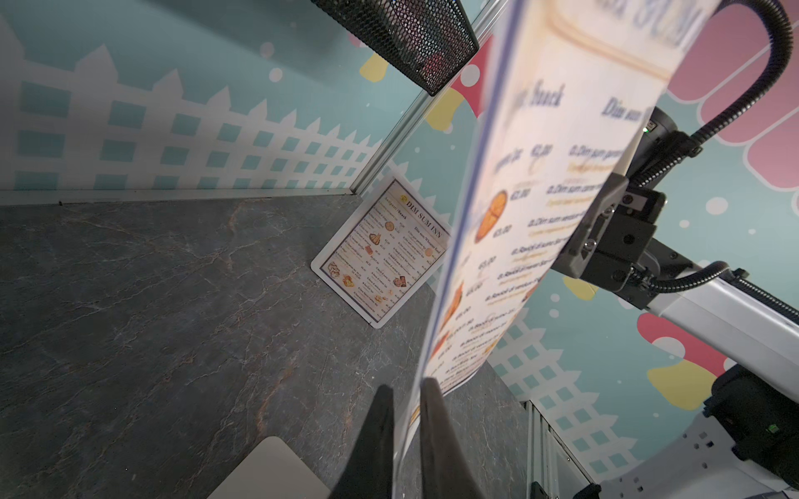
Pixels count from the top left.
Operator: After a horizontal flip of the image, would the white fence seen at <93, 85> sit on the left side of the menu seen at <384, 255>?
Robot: No.
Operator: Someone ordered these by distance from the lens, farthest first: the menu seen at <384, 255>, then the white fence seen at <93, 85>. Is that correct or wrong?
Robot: Correct.
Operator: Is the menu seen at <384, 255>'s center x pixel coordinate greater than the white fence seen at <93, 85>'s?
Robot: Yes.
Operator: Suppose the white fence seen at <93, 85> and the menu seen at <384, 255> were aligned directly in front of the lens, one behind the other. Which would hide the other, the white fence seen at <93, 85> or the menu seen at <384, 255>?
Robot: The white fence.
